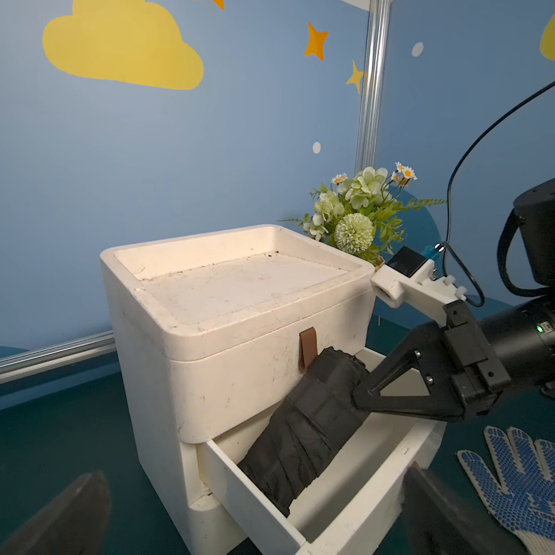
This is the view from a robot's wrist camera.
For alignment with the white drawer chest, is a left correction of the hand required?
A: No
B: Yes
B
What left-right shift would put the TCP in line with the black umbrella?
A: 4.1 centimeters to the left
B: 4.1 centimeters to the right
B
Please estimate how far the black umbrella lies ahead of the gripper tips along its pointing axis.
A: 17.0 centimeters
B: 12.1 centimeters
B
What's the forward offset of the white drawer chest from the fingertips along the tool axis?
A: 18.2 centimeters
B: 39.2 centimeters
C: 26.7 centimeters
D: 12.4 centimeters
D
